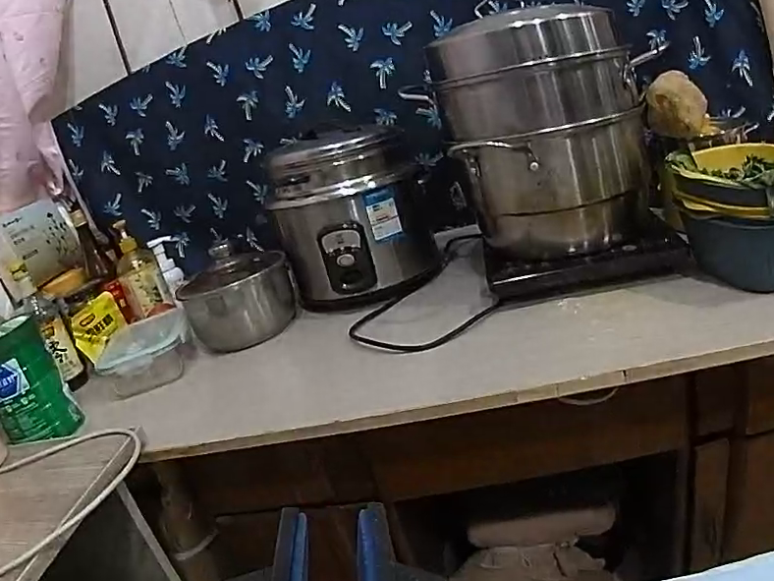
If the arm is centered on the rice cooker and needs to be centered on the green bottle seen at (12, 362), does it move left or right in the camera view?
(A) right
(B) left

B

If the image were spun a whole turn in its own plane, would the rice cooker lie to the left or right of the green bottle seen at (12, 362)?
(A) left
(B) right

B

